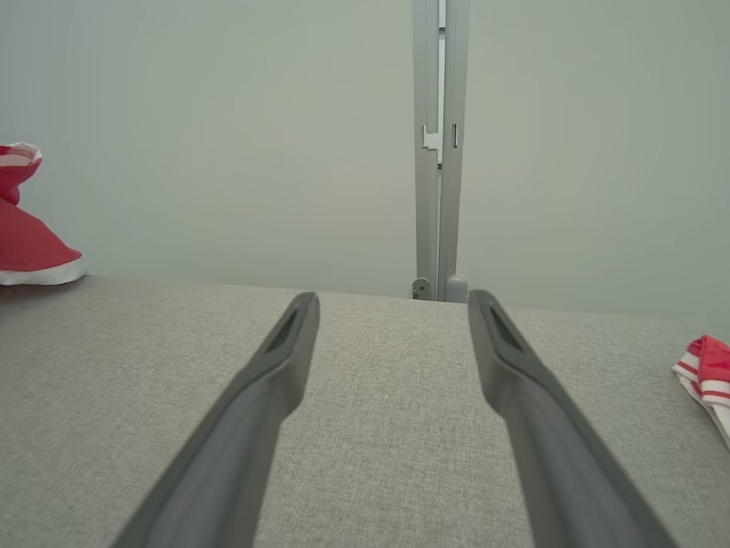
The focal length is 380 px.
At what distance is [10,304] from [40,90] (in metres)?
0.505

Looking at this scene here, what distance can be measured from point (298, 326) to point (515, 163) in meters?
0.544

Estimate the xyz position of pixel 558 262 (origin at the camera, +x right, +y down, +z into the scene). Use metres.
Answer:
(0.309, -0.019, 0.586)

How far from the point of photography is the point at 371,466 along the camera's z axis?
19.5cm

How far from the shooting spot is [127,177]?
723 millimetres

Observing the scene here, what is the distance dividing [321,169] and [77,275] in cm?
36.6

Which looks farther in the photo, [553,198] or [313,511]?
[553,198]

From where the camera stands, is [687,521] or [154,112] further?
[154,112]

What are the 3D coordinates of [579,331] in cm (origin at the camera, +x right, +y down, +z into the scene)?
(17.1, 4.6, 29.2)

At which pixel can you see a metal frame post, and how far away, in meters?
(452,193), 0.591 meters

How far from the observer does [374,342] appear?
29.7 cm

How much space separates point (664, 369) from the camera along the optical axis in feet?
0.804

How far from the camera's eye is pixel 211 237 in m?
0.734

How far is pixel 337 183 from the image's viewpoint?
24.70 inches

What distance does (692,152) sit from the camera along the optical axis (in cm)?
47.4

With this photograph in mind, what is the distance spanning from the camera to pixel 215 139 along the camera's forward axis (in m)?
0.649

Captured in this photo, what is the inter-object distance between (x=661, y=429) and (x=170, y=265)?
0.821 meters

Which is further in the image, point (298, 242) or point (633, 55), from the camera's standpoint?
point (298, 242)
